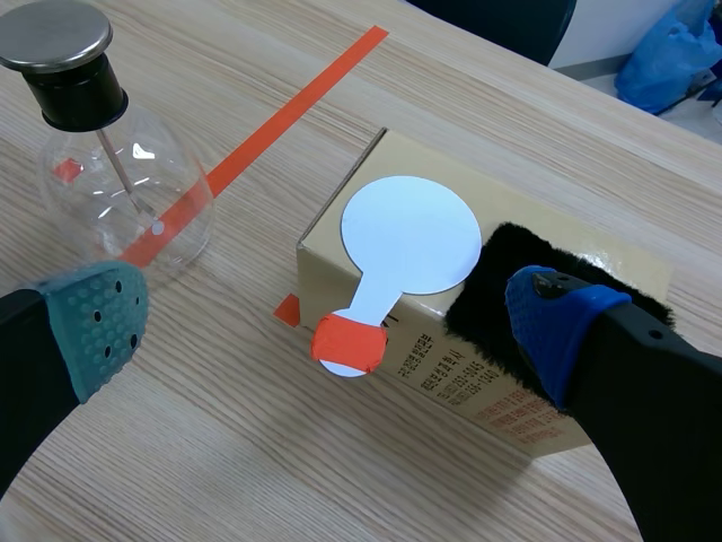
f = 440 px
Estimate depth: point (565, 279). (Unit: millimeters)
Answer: roughly 102 millimeters
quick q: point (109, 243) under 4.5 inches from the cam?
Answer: no
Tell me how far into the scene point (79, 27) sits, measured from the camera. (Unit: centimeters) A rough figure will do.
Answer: roughly 20 centimeters
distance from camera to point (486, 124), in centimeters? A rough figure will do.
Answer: roughly 43 centimeters
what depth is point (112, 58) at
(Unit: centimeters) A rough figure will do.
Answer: roughly 43 centimeters
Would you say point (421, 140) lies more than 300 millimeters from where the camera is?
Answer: yes
